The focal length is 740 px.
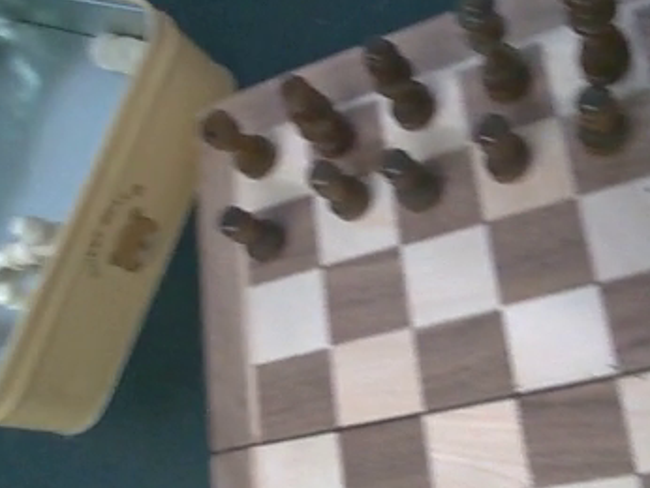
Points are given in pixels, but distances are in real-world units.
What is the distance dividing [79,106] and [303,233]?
0.569 feet

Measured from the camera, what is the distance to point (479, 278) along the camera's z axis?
0.776 feet

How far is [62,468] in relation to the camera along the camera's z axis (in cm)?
32.5

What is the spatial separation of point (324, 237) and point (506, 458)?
102 mm

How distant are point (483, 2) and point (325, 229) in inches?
3.77

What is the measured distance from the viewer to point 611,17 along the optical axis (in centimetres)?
21.1

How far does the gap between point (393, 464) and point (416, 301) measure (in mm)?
54

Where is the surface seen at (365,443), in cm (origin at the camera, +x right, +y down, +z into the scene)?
(1.3, 6.6, 23.7)

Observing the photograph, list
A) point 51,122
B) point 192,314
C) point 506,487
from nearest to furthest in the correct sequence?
point 506,487
point 192,314
point 51,122

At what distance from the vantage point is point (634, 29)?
0.239 metres

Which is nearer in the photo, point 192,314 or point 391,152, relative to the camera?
point 391,152

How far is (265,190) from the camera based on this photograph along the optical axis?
0.945 ft

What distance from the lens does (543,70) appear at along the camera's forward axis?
0.249m

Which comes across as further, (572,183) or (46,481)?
(46,481)

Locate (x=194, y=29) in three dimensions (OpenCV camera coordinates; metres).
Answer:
(-0.062, -0.103, 0.369)

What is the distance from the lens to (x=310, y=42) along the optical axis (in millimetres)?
333

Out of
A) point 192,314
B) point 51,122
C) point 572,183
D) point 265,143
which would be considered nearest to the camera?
point 572,183

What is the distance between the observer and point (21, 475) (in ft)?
1.099

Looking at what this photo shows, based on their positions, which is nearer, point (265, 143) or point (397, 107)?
point (397, 107)

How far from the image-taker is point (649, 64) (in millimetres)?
233

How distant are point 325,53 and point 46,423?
0.636 feet

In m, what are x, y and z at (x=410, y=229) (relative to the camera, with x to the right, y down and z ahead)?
(0.030, -0.005, 0.254)

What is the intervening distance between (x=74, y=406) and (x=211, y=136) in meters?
0.129
